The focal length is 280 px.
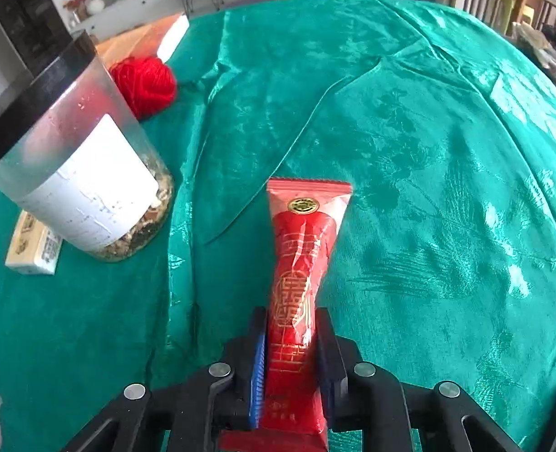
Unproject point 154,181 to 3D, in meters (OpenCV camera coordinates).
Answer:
(-0.072, -0.027, 0.152)

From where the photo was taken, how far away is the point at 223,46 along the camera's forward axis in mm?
273

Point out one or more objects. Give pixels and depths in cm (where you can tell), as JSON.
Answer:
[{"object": "red packet", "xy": [298, 288], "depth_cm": 10.5}, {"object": "clear jar", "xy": [64, 170]}]

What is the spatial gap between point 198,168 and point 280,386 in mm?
144

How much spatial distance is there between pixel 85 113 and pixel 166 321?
0.10 meters

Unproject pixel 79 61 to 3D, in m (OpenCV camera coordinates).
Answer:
(-0.083, -0.070, 0.079)

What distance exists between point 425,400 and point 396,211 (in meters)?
0.10

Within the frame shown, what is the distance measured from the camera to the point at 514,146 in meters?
0.15

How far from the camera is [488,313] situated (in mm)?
110

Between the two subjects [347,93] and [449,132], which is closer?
[449,132]

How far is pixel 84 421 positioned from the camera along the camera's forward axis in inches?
4.22

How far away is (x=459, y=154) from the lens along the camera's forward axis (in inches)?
6.22

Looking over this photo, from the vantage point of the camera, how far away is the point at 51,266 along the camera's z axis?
6.26 inches

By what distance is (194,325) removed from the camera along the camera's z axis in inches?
5.15

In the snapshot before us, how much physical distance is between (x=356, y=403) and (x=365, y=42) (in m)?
0.32

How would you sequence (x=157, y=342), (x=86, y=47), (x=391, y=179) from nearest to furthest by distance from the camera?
(x=86, y=47) → (x=157, y=342) → (x=391, y=179)

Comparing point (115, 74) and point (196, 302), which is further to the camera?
point (115, 74)

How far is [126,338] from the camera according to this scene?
0.13m
